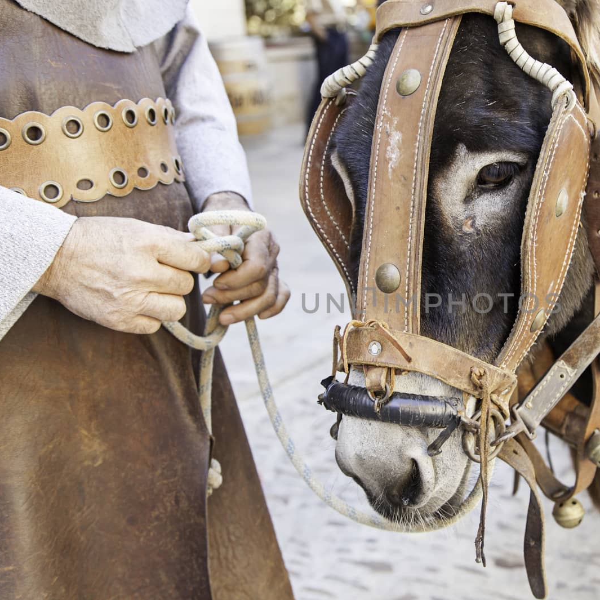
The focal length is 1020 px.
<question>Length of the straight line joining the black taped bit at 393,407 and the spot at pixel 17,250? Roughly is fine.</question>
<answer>44 cm</answer>
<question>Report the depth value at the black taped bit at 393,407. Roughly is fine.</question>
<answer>113 cm</answer>
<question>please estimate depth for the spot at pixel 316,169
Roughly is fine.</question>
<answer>130 cm</answer>
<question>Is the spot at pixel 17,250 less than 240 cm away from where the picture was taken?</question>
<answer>Yes</answer>
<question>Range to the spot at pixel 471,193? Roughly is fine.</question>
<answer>117 cm</answer>
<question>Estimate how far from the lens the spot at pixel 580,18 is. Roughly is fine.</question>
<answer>124 cm</answer>
